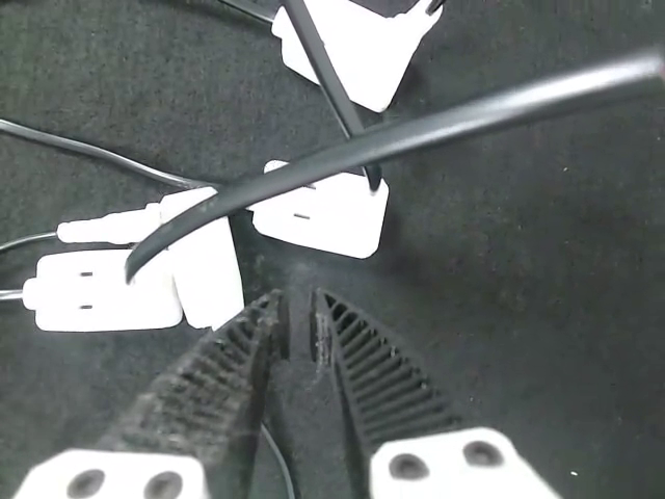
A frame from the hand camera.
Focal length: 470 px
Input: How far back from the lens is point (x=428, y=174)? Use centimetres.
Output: 19.5 centimetres
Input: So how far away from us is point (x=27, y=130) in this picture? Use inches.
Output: 7.5 inches
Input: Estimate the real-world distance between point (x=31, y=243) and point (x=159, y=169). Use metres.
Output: 0.058 metres
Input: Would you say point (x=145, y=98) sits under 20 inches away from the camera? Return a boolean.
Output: true
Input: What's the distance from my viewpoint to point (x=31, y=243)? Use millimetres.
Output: 189 millimetres
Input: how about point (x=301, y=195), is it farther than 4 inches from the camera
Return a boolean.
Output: true
